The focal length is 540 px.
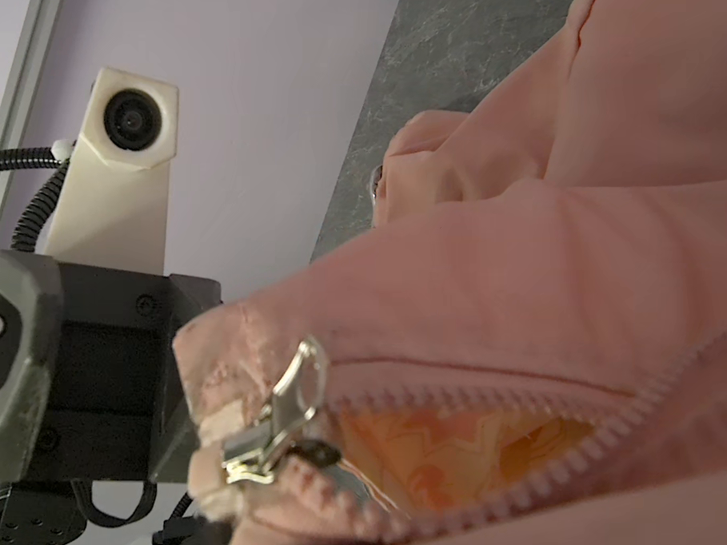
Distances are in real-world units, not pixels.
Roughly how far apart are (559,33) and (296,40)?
1.186 ft

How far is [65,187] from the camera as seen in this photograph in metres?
0.19

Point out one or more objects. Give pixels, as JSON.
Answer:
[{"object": "metal zipper slider", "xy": [276, 426]}]

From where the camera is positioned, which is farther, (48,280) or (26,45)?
(26,45)

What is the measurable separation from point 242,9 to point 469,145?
393 millimetres

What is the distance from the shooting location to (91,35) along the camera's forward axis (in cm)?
55.4

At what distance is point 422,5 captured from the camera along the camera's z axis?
61.3 centimetres

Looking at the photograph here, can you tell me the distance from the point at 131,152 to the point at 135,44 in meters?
0.48

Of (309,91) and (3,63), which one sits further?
(309,91)

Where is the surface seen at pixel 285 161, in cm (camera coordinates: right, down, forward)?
(-10.3, -13.5, 68.6)

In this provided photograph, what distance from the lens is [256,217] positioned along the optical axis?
2.242 ft

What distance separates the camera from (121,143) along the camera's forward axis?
0.19 m

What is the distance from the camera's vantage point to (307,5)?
0.67 metres

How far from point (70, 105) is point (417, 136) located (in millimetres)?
394

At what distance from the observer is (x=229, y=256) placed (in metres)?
0.68

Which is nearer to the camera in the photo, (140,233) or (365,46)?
(140,233)

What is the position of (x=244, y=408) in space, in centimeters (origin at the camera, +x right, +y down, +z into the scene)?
(-2.1, 2.2, 9.1)

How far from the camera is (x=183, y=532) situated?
17.31 inches
